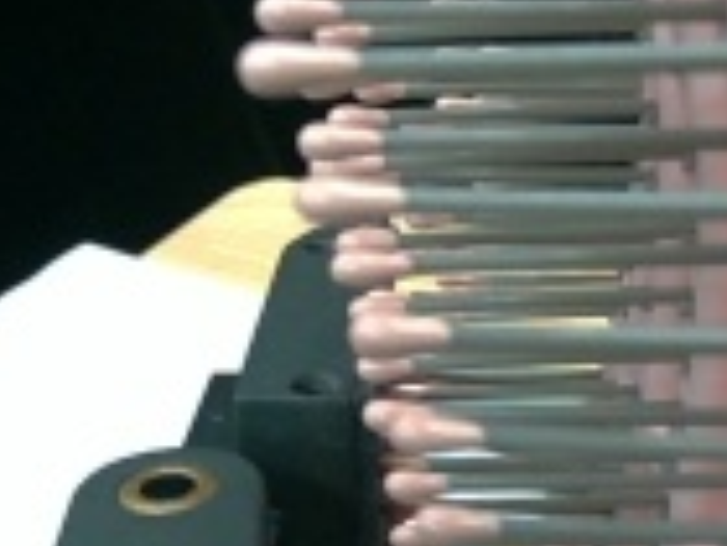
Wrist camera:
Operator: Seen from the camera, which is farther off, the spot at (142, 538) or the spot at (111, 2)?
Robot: Seen from the camera, of the spot at (142, 538) and the spot at (111, 2) the further one is the spot at (111, 2).
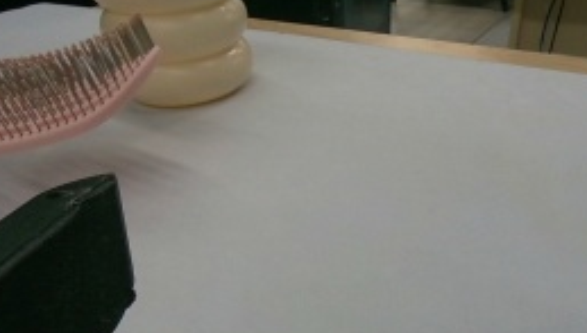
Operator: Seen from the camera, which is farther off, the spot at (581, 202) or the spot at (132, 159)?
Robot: Seen from the camera, of the spot at (581, 202) and the spot at (132, 159) the further one is the spot at (132, 159).
